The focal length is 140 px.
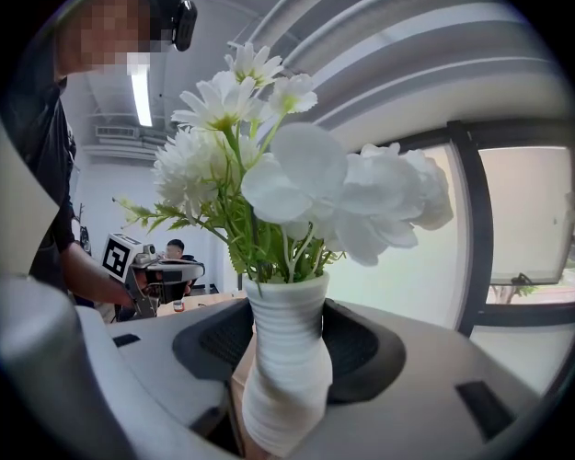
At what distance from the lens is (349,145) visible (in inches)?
27.69

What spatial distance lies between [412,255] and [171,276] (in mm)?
921

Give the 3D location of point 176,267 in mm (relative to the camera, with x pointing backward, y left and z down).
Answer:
(-211, 203, 67)

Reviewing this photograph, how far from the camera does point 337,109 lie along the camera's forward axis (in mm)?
587

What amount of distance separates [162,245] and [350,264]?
9.983ft

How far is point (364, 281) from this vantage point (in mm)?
751

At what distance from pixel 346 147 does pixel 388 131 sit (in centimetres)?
25.8

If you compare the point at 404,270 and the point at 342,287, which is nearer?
the point at 404,270

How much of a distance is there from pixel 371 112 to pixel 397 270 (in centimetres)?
78.4

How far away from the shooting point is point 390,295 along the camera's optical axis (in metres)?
0.618

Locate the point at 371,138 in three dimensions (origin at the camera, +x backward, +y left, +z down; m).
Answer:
(-0.608, -0.453, -0.501)

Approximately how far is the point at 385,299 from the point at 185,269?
35.77 inches

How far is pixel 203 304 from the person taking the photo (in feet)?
2.606

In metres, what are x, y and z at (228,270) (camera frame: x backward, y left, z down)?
(-2.079, 0.938, 0.636)

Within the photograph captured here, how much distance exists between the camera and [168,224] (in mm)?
2211

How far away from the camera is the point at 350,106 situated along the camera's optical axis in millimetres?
510

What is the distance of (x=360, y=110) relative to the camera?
0.469 m

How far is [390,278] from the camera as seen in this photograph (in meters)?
0.636

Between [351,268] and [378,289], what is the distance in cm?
20.9

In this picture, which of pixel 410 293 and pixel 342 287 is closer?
pixel 410 293
